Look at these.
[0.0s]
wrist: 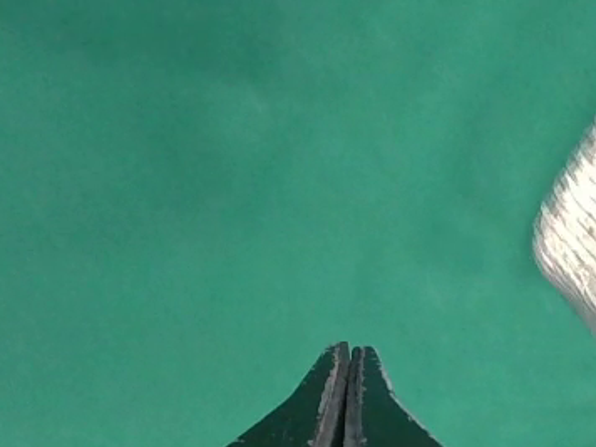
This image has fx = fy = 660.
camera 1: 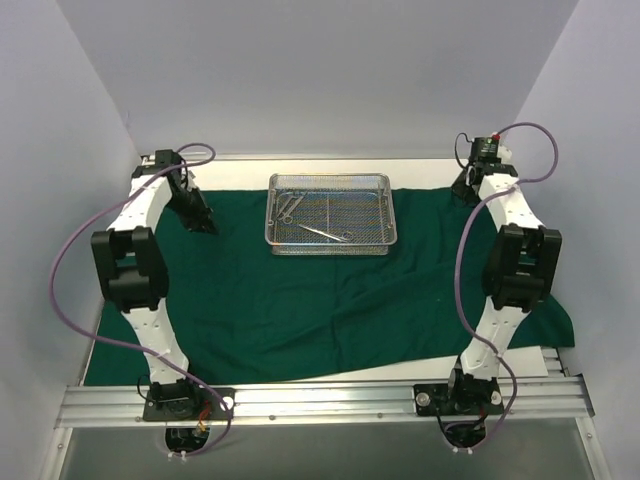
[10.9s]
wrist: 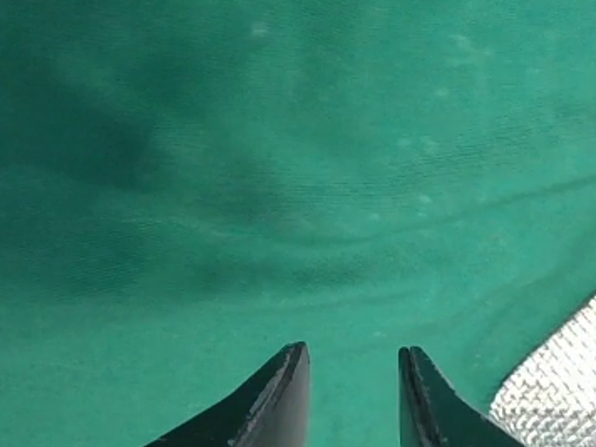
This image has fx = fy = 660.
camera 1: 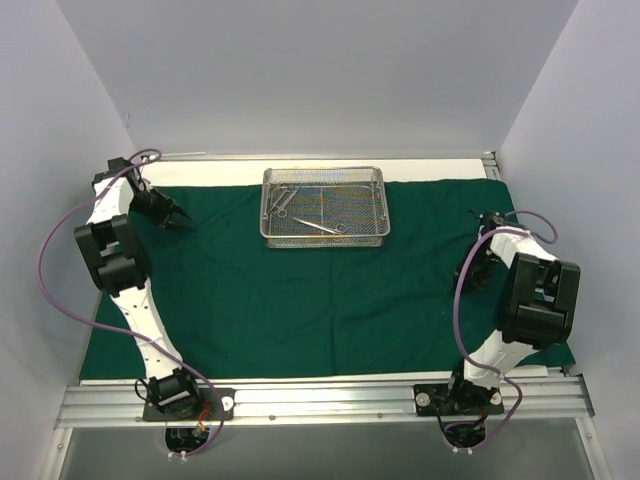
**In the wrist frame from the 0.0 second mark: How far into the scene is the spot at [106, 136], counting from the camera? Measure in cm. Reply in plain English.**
Looking through the camera, the spot at [106, 136] is about 19.5cm away.

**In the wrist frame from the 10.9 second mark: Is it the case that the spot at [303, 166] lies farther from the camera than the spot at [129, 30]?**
Yep.

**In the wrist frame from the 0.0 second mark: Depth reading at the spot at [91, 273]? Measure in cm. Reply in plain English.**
The camera depth at the spot at [91, 273] is 22.0cm.

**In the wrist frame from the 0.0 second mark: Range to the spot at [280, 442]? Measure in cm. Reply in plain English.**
Relative to the camera, the spot at [280, 442] sits at a depth of 8.7cm.

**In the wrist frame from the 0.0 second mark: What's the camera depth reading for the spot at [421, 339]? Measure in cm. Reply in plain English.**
Along the camera's viewing axis, the spot at [421, 339] is 29.0cm out.

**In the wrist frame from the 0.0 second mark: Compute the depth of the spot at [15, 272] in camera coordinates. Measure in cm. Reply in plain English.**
Measured from the camera, the spot at [15, 272] is 21.2cm away.

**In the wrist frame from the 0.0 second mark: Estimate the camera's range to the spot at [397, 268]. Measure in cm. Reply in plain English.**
The spot at [397, 268] has a depth from the camera of 25.9cm.

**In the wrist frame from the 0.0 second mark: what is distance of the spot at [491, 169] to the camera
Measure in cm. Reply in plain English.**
The camera sees the spot at [491, 169] at a depth of 24.3cm.

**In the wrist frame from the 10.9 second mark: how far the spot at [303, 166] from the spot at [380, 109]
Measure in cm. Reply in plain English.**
The vector from the spot at [303, 166] to the spot at [380, 109] has a length of 2.4cm.

